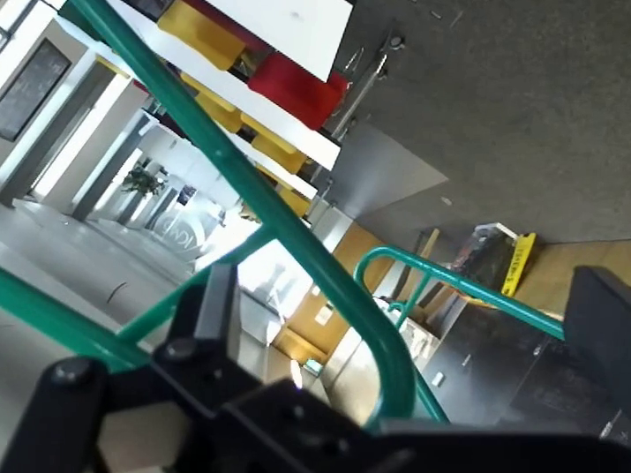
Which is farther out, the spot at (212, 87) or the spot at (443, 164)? The spot at (443, 164), by depth.
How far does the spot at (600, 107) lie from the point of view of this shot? The depth is 2.85 meters.
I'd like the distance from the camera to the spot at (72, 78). The camera is 6.74 meters from the spot at (72, 78).
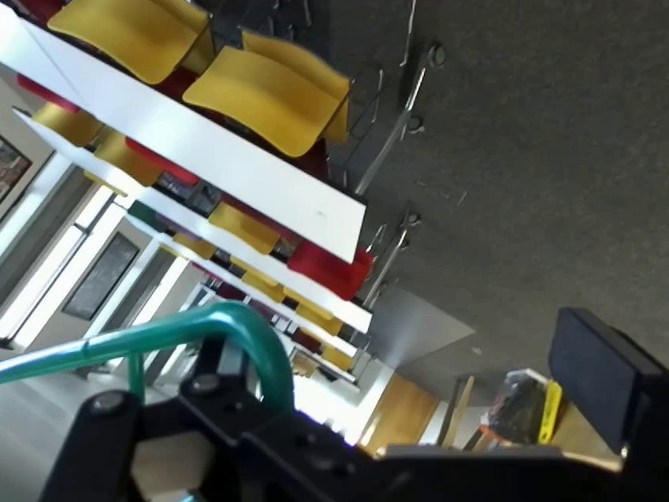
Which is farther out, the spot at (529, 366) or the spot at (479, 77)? The spot at (529, 366), by depth.
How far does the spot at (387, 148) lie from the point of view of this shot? The depth is 2.34 meters.
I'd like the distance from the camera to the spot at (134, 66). The camera is 1.77 meters from the spot at (134, 66).
